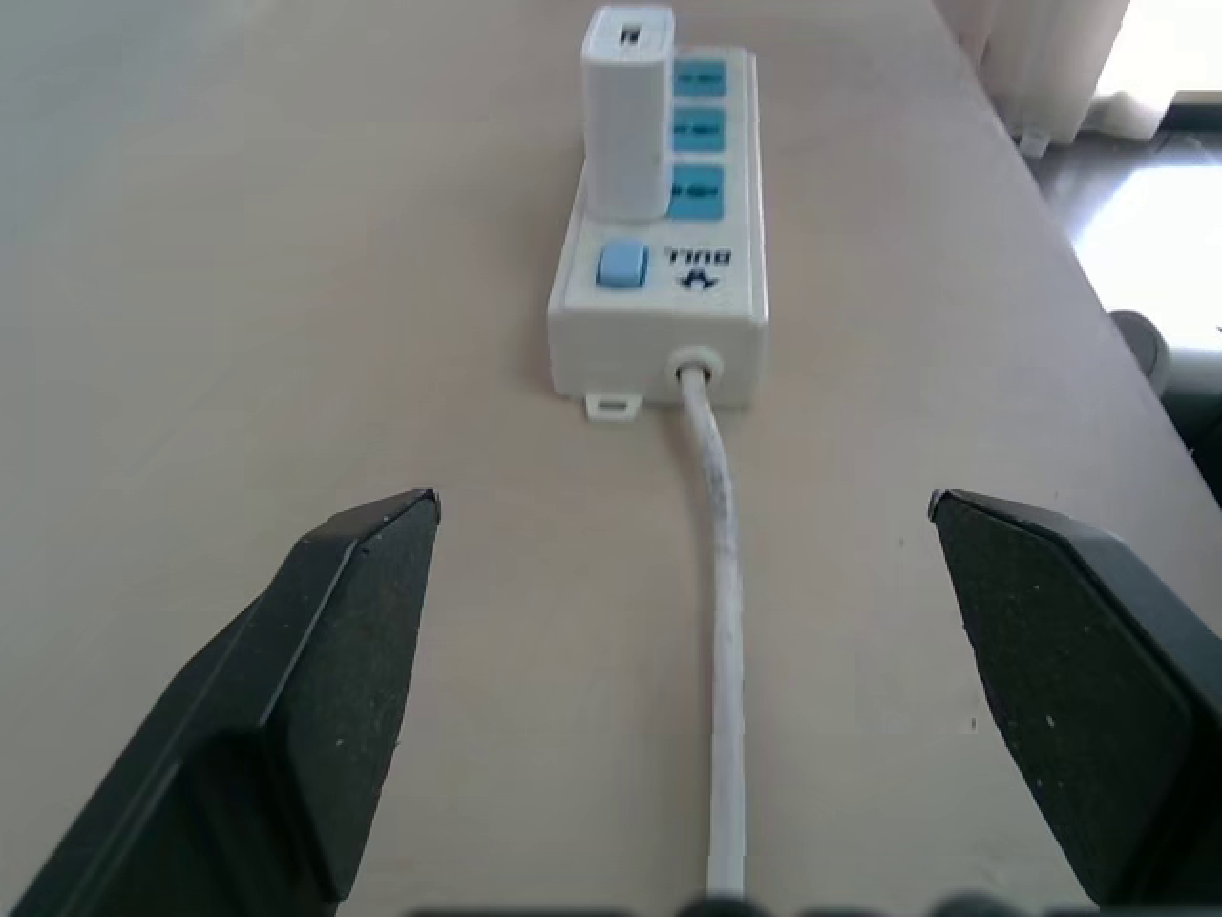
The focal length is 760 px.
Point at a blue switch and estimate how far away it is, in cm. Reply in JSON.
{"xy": [625, 256], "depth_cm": 20.5}
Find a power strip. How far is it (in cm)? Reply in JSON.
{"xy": [655, 297], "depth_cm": 19.8}
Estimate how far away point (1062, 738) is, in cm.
7.5
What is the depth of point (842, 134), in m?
0.324
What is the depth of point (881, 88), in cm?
35.1
